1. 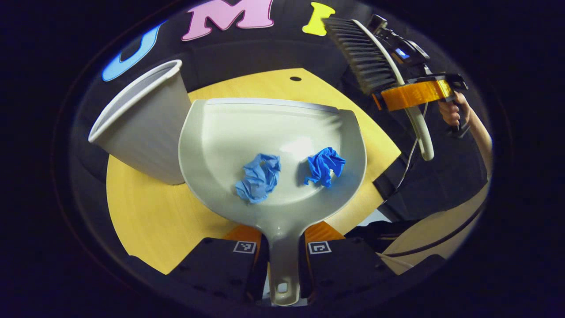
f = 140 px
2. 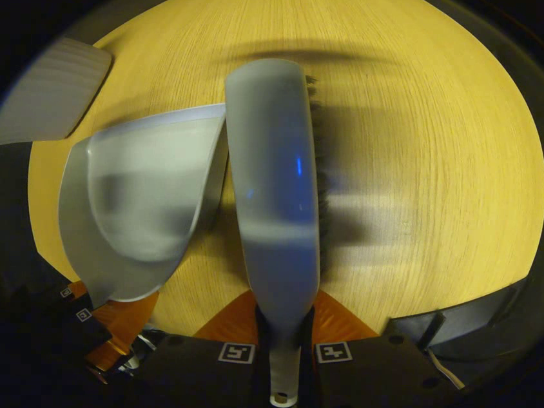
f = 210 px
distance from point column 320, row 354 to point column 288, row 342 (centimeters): 4.4
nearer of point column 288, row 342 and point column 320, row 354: point column 320, row 354
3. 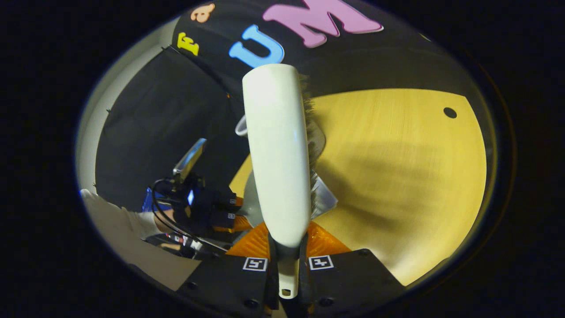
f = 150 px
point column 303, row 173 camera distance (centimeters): 8.1
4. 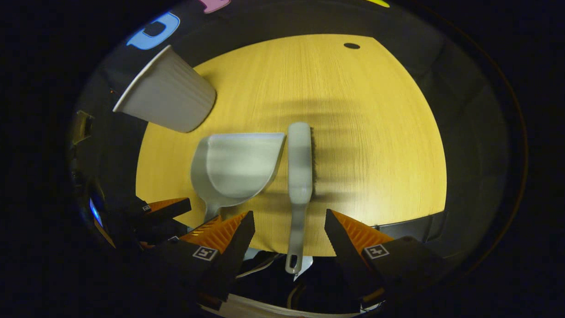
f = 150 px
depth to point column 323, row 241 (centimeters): 18.6
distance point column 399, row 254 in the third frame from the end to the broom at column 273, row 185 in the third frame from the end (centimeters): 10.5
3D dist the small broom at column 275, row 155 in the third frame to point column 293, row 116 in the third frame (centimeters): 2.6
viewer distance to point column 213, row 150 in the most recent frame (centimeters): 25.1
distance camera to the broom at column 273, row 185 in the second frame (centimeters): 7.7
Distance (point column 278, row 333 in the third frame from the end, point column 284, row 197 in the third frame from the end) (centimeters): 8.0
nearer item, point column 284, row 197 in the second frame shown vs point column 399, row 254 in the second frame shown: point column 284, row 197 in the second frame shown
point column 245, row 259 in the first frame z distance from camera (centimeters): 5.8
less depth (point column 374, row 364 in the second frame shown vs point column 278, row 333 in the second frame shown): point column 374, row 364 in the second frame shown
